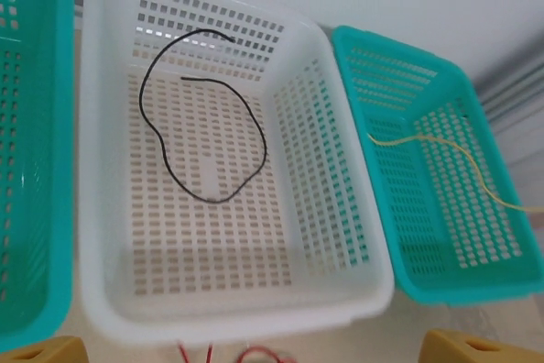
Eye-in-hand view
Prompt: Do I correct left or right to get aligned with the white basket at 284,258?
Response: right

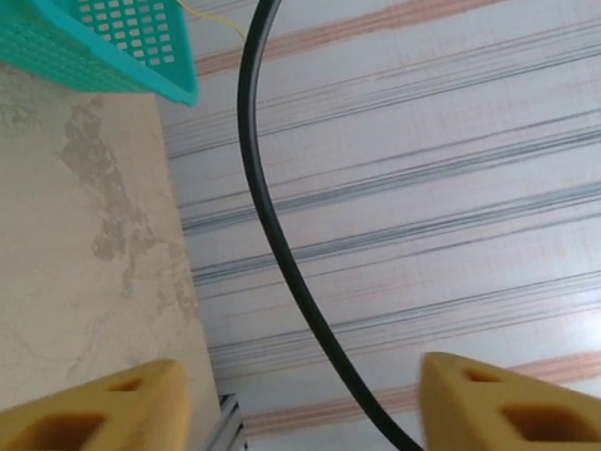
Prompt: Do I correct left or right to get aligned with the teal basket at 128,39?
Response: left

